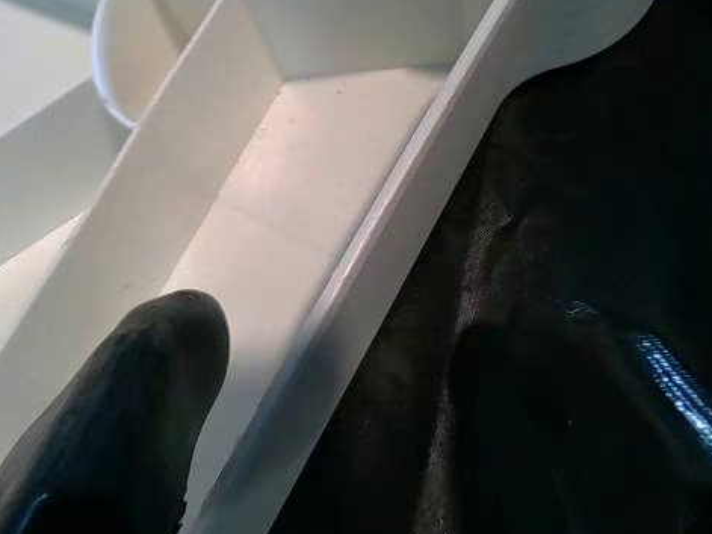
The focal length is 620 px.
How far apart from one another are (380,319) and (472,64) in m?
0.051

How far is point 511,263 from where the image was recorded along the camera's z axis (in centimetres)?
12.1

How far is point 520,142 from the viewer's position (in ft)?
0.425

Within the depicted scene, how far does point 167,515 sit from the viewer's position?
0.067 meters

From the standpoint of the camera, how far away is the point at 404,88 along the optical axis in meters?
0.150

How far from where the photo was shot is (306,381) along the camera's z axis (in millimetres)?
110

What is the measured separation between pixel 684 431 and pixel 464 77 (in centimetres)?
7.1

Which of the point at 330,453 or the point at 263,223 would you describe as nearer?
the point at 330,453

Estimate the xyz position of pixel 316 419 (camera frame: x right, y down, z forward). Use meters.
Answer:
(-0.007, 0.028, 0.114)

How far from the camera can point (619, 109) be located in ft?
0.430

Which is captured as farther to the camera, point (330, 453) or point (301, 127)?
point (301, 127)

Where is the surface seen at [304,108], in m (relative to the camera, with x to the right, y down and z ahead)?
(-0.013, -0.040, 0.154)

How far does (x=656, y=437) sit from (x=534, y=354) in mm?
38

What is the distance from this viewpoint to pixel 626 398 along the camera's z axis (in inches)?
2.79

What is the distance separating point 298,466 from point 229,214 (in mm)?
64

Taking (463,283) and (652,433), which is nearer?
(652,433)

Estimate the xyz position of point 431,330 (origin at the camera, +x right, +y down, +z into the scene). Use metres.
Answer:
(0.014, 0.012, 0.114)

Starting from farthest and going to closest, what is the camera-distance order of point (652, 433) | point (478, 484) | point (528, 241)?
point (528, 241) → point (478, 484) → point (652, 433)

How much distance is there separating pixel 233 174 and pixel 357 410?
70mm

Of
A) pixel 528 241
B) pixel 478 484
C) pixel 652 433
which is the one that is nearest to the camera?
pixel 652 433

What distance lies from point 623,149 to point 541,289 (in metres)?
0.035

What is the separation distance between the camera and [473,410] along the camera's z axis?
4.01 inches

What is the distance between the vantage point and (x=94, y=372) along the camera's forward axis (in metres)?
0.070
